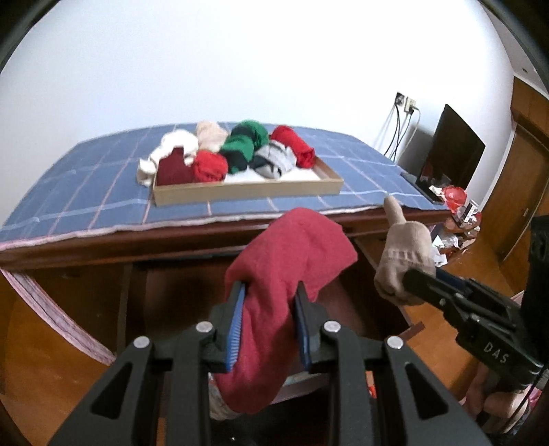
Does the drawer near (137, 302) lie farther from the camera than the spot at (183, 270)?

No.

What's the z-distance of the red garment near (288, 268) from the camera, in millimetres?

Its depth is about 101mm.

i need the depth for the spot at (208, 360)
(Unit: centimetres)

It's about 6.2cm away.

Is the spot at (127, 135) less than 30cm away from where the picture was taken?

No.

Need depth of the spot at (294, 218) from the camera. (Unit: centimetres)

Approximately 11.3cm.

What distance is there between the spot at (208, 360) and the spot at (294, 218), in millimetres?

Roughly 81mm in a straight line.

